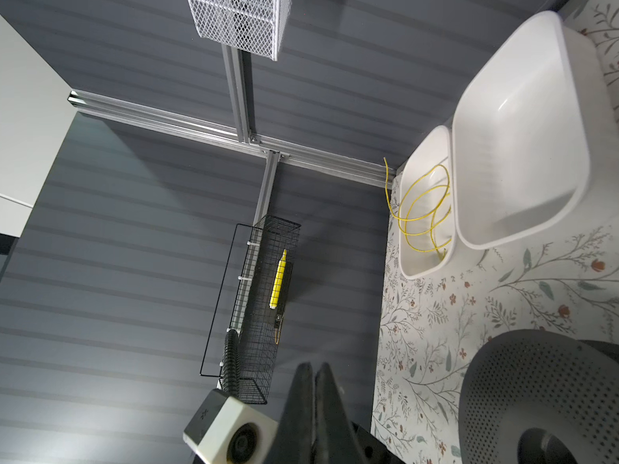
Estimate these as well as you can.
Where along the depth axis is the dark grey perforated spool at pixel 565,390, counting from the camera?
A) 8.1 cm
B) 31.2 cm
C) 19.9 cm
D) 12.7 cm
C) 19.9 cm
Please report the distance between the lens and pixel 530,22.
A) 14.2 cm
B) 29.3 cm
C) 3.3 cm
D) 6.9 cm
B) 29.3 cm
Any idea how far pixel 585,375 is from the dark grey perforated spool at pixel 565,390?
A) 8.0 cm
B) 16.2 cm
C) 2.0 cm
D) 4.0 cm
C) 2.0 cm
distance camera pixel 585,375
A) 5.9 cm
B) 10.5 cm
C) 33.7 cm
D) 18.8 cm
D) 18.8 cm
